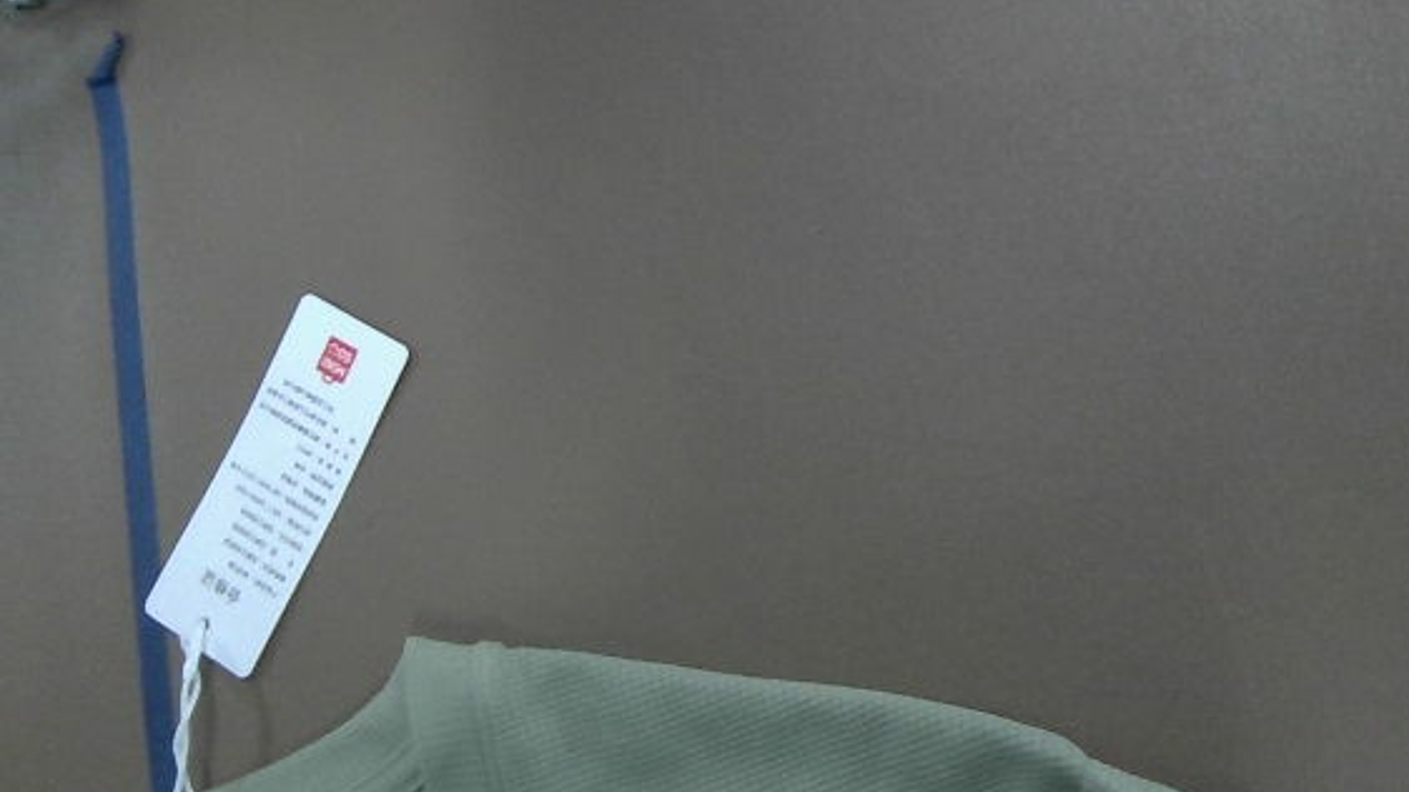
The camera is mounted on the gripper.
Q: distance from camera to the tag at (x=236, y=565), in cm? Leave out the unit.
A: 32.2
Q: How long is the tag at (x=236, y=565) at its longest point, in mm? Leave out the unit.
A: 92
